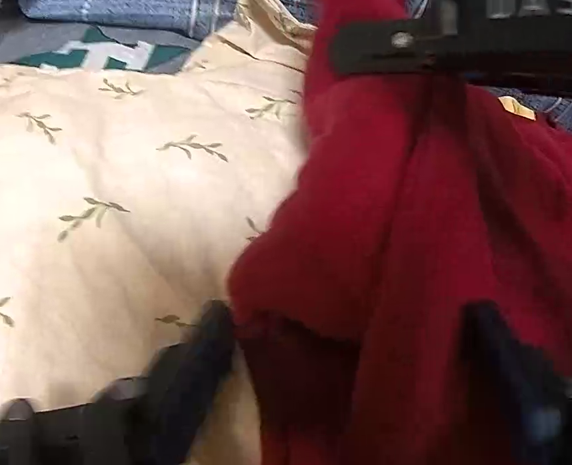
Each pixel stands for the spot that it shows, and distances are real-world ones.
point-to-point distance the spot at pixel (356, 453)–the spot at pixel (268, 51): 21.4 cm
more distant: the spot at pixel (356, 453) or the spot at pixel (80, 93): the spot at pixel (80, 93)
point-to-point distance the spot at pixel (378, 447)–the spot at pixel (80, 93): 17.9 cm
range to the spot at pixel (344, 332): 10.3 cm
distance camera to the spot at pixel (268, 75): 21.2 cm
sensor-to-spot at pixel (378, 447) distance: 8.6 cm
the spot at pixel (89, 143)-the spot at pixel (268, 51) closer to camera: the spot at pixel (89, 143)
